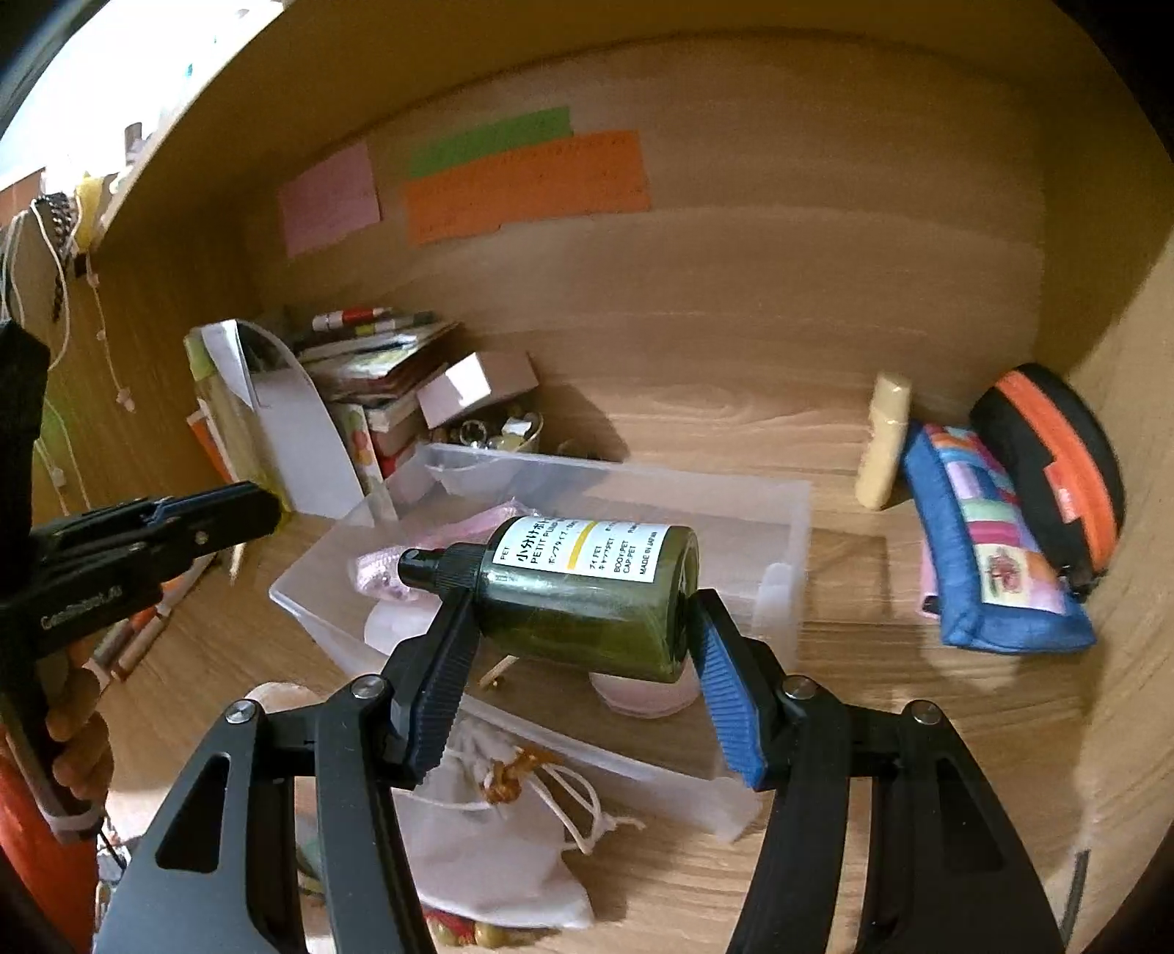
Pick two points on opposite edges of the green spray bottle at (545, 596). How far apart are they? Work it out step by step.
Actual size ≈ 3.7 cm
Endpoints: (540, 659), (553, 518)
Size in pixels = √((553 - 540)² + (659 - 518)²) = 142 px
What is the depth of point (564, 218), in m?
0.29
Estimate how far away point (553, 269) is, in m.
0.32
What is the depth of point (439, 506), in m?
0.33
